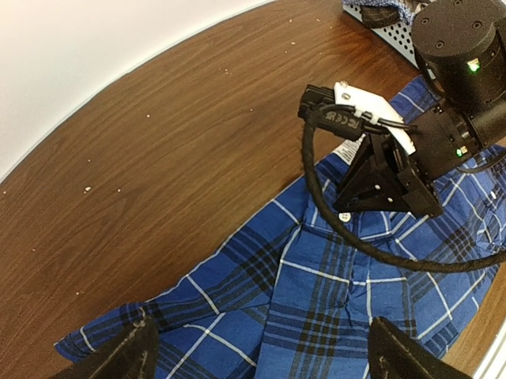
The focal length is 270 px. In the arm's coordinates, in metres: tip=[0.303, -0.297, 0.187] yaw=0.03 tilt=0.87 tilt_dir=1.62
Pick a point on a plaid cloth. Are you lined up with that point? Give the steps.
Plaid cloth: at (281, 304)
Where the gripper would land, going straight down: (266, 324)
Error right in the picture ≈ 0.014 m
Error up in the picture ≈ 0.019 m
Picture right, in the arm's axes = (cos(yaw), sin(yaw)) = (cos(0.03), sin(0.03)) = (1.000, 0.030)
Picture up, in the arm's axes = (-sin(yaw), cos(yaw)) = (-0.030, 1.000)
Move = error right × picture right + error up × picture up = 0.014 × (1.000, 0.030) + 0.019 × (-0.030, 1.000) = (0.013, 0.019) m
New position = tip + move = (0.303, -0.297) + (0.013, 0.019) = (0.316, -0.278) m
Length of the move = √(0.013² + 0.019²) = 0.023 m
Lined up (within 0.02 m)? 0.023 ≥ 0.02, so no
